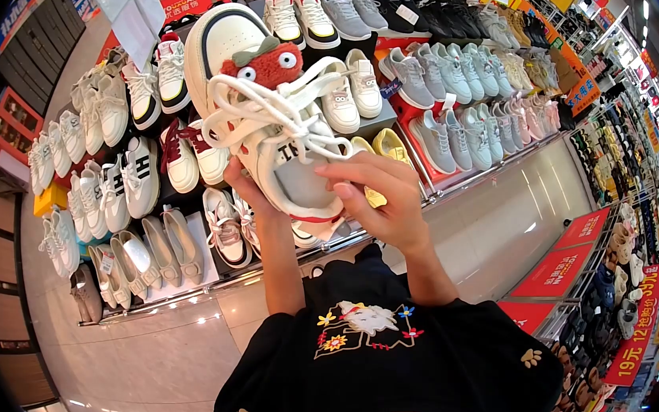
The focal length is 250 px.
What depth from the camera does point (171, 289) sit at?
0.617 meters

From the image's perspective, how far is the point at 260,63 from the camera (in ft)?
0.482

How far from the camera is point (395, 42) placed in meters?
0.747

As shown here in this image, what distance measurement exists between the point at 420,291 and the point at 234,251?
48.0 centimetres

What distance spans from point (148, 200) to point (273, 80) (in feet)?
1.942

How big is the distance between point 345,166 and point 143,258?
0.722 meters

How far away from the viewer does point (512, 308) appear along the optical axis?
114.6cm

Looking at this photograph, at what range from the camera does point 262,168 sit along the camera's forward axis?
0.197 meters

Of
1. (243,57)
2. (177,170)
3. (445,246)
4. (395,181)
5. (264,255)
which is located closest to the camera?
(243,57)

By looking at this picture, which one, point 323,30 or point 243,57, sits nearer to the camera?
point 243,57

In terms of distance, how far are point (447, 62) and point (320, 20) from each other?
48.9 cm

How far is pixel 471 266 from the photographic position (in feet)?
5.289

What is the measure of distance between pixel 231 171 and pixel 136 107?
52.0cm

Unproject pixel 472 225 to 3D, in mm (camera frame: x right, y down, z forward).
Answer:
(1117, 157, 1673)

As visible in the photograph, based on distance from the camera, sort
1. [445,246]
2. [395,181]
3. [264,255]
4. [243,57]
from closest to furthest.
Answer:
[243,57]
[395,181]
[264,255]
[445,246]

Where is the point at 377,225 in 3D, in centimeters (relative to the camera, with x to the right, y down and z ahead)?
(4.2, 1.7, 21.6)

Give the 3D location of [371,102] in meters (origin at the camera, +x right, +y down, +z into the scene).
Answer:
(0.122, -0.299, 0.659)

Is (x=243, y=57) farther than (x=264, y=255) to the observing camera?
No

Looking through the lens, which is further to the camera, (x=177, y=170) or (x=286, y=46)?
(x=177, y=170)

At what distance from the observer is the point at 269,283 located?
372 millimetres

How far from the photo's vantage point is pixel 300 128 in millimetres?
162

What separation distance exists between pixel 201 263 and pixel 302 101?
63.9cm

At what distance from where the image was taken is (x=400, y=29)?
25.41 inches
